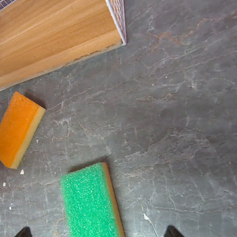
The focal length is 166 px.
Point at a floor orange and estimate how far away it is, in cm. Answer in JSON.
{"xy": [15, 130], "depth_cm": 29.1}
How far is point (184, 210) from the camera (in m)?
0.187
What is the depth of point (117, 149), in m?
0.231
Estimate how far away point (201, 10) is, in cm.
21.2
